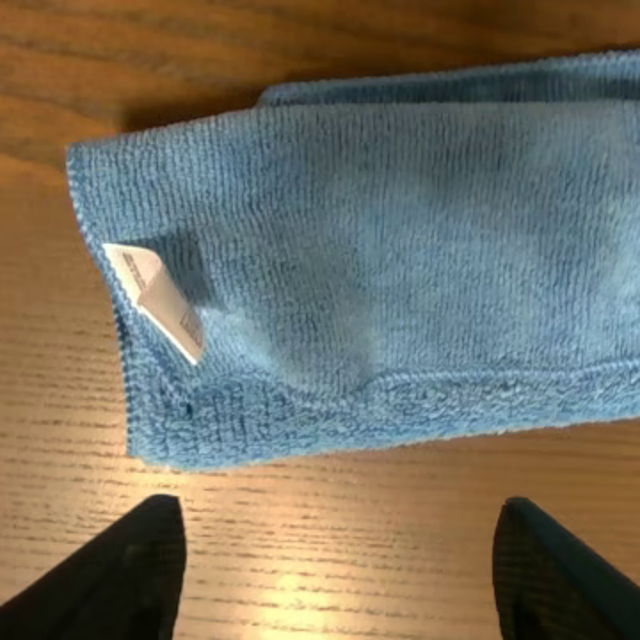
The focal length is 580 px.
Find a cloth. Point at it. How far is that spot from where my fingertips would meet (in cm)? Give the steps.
Where the fingertips would meet: at (328, 525), depth ≈ 9.5 cm
Cloth: at (568, 240), depth ≈ 16.4 cm
Ahead = object depth - fingertip depth = 16.4 - 9.5 = 6.9 cm
Right of the fingertips ≈ 6.8 cm
Down from the fingertips ≈ -5.6 cm
Total distance = √(ahead² + right² + down²) = √(6.9² + 6.8² + (-5.6)²) = 11.2 cm
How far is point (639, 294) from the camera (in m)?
0.172
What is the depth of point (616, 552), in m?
0.204
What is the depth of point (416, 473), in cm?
19.6
